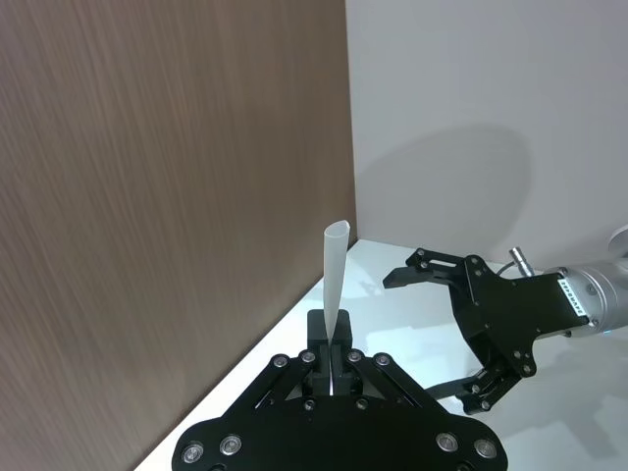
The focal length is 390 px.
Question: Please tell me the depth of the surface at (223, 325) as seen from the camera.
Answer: Close to 51.5 centimeters.

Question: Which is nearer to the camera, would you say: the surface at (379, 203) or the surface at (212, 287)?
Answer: That would be the surface at (212, 287).

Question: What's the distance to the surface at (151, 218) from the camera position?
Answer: Around 39.2 centimeters.

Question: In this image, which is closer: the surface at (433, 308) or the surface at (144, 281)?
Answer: It's the surface at (144, 281).

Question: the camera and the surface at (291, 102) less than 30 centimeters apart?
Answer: nope

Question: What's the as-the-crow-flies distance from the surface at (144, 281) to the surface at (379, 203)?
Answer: Looks like 50.4 centimeters.

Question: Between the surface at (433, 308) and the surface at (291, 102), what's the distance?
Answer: It comes to 38.8 centimeters.

